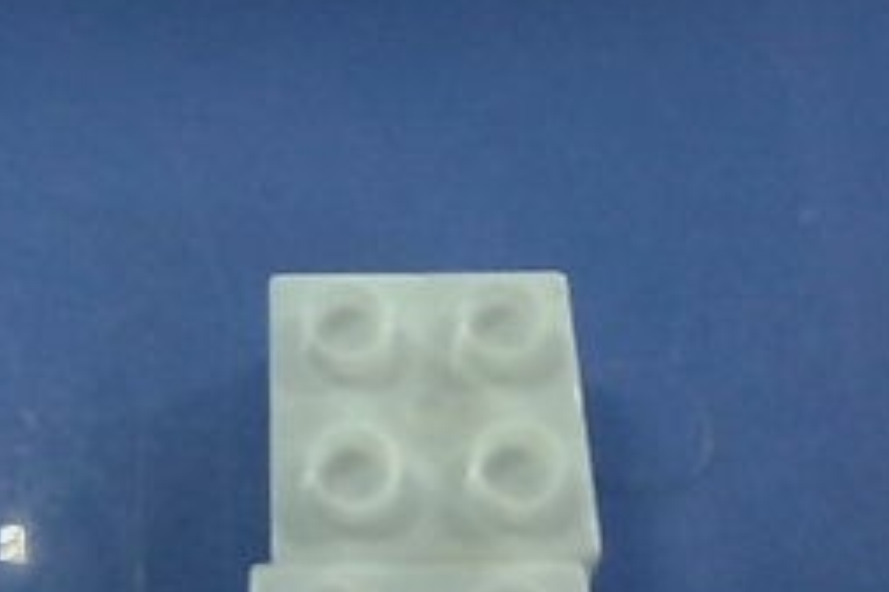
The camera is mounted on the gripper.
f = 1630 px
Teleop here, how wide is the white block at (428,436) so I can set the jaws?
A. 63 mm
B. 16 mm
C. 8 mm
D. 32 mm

D. 32 mm

